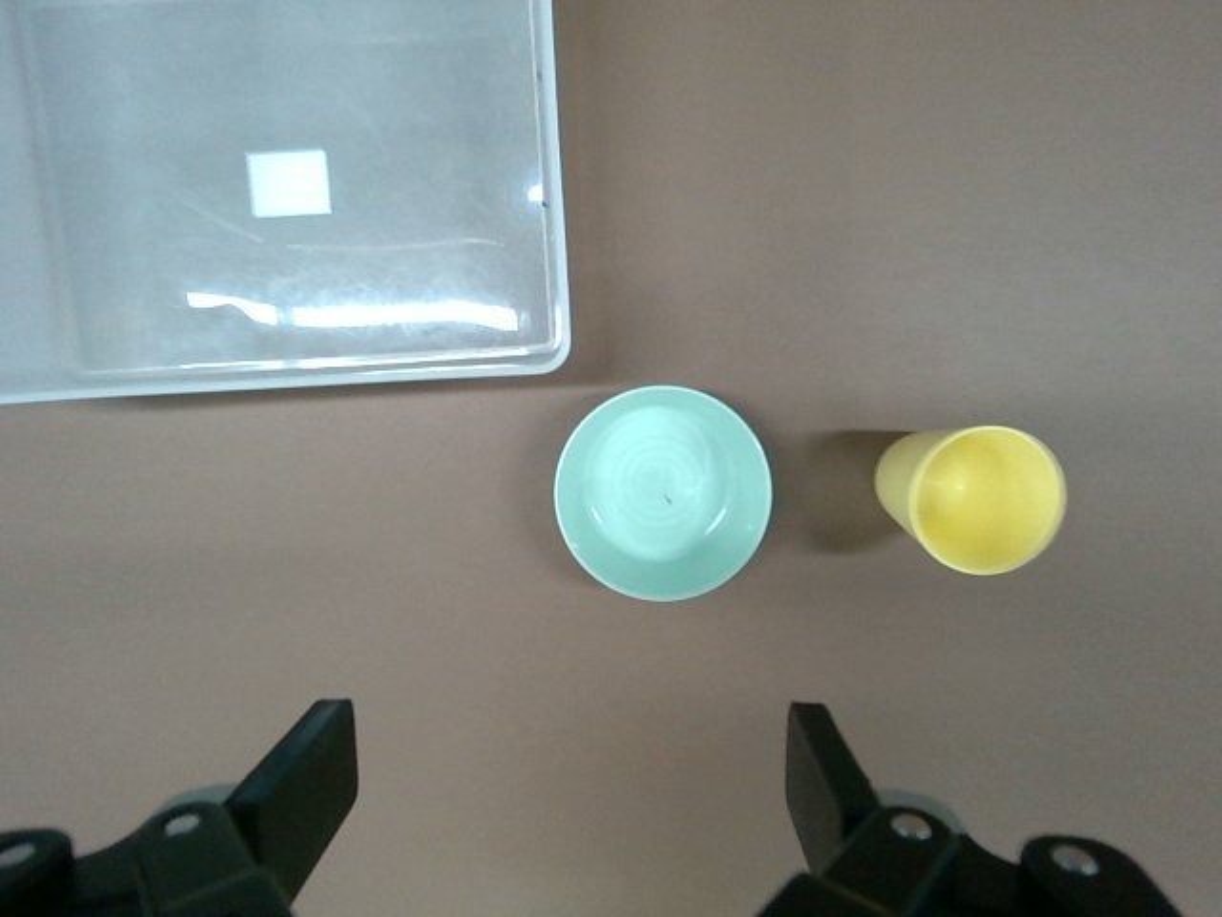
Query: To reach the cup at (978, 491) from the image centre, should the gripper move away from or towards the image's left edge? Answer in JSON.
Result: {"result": "away from"}
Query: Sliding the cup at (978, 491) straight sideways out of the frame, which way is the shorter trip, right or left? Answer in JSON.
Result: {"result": "right"}
